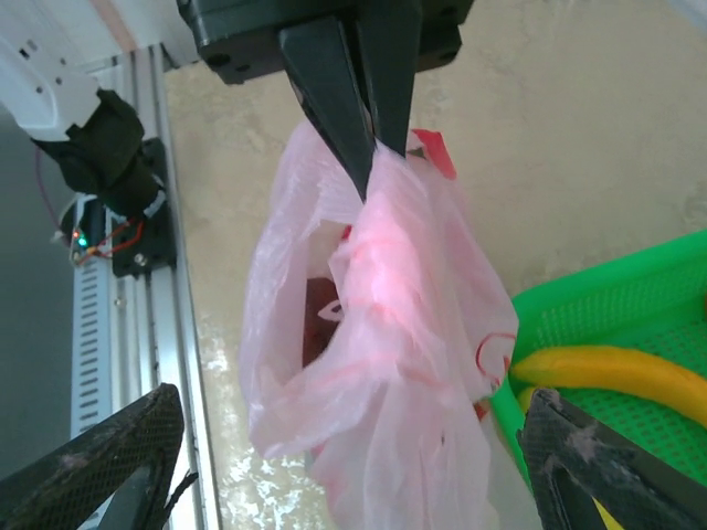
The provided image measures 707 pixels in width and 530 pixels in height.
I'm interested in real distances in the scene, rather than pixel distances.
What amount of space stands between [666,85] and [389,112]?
565mm

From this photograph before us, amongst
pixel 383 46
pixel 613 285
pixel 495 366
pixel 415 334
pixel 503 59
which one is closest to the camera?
pixel 415 334

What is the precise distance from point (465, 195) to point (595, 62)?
0.277 meters

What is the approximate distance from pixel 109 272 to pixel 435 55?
1.473 ft

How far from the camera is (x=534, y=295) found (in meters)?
0.322

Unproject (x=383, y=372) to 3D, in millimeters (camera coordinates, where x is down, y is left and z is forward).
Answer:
(25, -7, 97)

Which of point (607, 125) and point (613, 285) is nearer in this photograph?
point (613, 285)

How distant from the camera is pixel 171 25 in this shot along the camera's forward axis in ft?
2.212

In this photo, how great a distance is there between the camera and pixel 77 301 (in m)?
0.477

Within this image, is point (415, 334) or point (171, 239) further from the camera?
point (171, 239)

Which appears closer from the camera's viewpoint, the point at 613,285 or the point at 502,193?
the point at 613,285

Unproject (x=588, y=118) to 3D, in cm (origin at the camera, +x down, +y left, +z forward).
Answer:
(-17.2, -28.5, 51.8)

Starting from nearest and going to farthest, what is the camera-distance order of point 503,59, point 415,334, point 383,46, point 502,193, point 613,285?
1. point 415,334
2. point 383,46
3. point 613,285
4. point 502,193
5. point 503,59

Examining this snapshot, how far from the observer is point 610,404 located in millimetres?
360

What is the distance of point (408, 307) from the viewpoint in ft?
0.347

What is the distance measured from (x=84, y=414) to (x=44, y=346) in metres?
0.103

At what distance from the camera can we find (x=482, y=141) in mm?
519

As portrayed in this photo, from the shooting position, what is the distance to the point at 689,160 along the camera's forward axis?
0.474m

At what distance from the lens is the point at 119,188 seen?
1.507ft

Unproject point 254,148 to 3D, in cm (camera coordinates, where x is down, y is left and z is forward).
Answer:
(-14.6, 12.3, 55.6)

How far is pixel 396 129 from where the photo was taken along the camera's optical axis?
0.143 m

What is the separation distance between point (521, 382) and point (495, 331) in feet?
0.492

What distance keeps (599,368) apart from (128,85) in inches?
27.78
